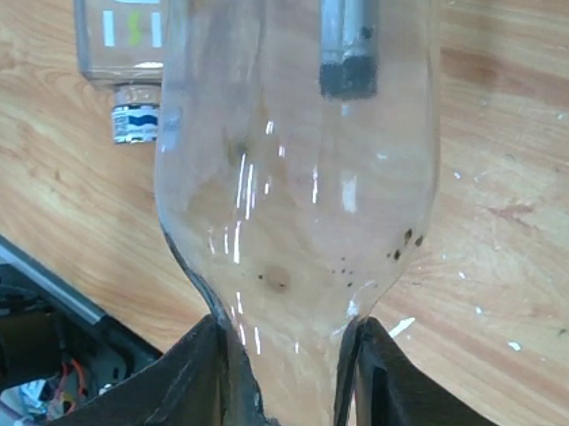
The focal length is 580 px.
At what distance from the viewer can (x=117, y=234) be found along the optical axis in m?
0.485

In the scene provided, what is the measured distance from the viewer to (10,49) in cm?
55.8

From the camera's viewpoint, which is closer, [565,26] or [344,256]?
[344,256]

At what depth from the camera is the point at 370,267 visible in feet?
0.360

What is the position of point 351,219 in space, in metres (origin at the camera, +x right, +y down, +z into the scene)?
(0.013, 0.001, 0.108)

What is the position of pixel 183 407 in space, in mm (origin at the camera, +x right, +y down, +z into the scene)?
(-16, 31, 92)

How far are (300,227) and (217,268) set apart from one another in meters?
0.019

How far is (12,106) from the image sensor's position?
560 millimetres

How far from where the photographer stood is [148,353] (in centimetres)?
47.1

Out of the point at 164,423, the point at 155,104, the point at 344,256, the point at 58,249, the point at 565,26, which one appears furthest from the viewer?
the point at 58,249

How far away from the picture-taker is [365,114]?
10.5 cm

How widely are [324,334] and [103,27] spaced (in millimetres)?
264

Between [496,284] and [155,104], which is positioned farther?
[155,104]

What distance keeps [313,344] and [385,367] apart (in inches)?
0.67

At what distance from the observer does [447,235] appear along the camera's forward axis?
32.0 centimetres

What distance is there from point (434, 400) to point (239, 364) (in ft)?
0.149

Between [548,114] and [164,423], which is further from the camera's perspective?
[548,114]

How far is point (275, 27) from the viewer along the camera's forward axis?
108mm

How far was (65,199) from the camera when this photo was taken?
20.59 inches

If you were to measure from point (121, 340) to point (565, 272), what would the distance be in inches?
13.84

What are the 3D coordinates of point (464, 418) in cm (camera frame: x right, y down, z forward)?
(2.6, 2.9, 8.0)

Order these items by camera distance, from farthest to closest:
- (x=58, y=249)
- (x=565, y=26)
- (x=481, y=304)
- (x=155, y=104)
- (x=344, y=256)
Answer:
(x=58, y=249) > (x=155, y=104) > (x=481, y=304) > (x=565, y=26) > (x=344, y=256)

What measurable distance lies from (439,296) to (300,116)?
241 millimetres
